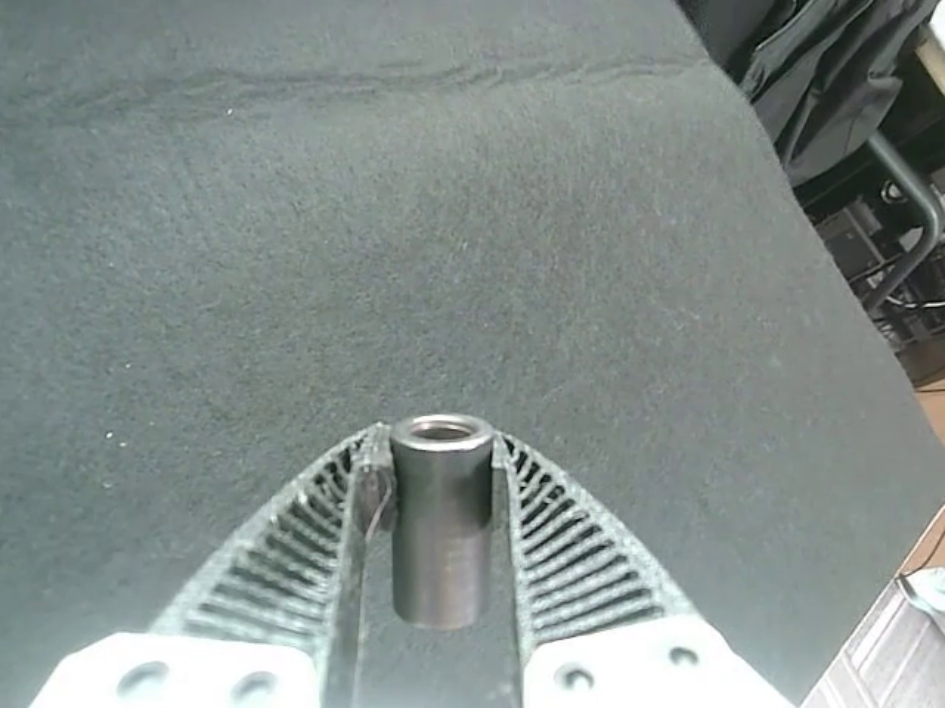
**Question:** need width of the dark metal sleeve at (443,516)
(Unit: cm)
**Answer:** 2

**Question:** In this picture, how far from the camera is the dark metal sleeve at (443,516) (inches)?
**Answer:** 5

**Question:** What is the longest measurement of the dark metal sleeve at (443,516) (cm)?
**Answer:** 4

